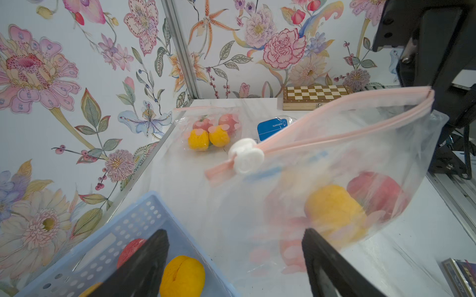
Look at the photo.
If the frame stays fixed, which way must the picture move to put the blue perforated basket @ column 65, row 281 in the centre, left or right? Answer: Right
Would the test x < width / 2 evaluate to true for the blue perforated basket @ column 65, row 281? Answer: Yes
